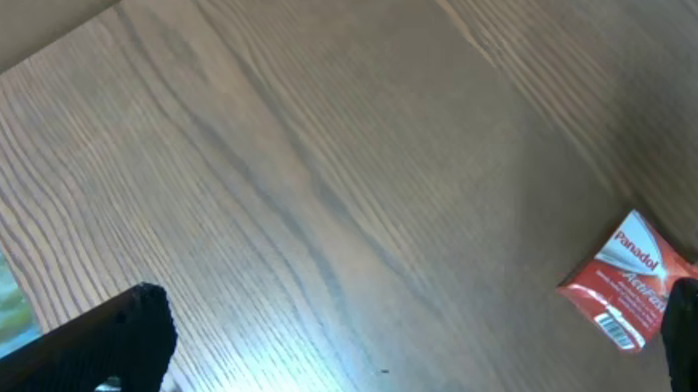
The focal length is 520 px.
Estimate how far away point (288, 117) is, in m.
0.484
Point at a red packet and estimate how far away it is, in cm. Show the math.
Location: (620, 287)
Edge pixels: (595, 324), (668, 245)
Apparent size = √((668 − 595)² + (324 − 245)²) = 108 px
Real size ≈ 8.4 cm
Distance = focal length × real size ÷ apparent size = 520 × 8.4 ÷ 108 = 40.4 cm
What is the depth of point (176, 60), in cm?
50.7
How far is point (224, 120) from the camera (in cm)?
48.4
